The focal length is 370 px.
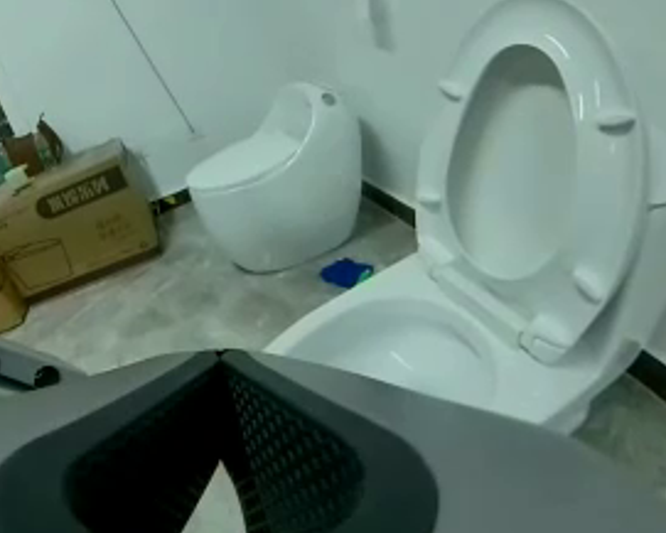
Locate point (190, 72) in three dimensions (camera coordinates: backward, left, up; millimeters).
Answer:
(-1694, 730, 1027)

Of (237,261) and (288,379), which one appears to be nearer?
(288,379)

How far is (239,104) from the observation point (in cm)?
190.2

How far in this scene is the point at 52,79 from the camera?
1371mm

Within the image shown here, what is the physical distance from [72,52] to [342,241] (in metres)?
1.643

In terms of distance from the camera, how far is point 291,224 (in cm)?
127.0

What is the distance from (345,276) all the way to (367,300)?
2.045 ft

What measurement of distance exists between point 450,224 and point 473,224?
0.125 ft

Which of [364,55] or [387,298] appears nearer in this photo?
[387,298]

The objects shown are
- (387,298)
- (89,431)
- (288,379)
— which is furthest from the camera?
(387,298)

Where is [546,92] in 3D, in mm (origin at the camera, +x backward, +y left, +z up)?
(-451, -294, 209)

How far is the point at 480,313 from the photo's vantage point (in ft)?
1.960

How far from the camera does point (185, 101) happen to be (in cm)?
176.1

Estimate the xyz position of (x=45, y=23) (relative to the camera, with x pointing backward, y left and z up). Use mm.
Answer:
(-1214, 1398, 1181)

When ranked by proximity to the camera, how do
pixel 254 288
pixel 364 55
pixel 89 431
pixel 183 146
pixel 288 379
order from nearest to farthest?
pixel 89 431 < pixel 288 379 < pixel 364 55 < pixel 254 288 < pixel 183 146

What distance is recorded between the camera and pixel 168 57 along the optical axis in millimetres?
1601

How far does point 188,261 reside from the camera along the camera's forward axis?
154.2 cm

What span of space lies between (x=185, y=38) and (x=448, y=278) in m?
1.793

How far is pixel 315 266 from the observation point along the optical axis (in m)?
1.389

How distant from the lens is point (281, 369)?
0.103 m

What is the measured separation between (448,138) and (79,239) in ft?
4.923

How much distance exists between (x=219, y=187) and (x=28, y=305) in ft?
3.866
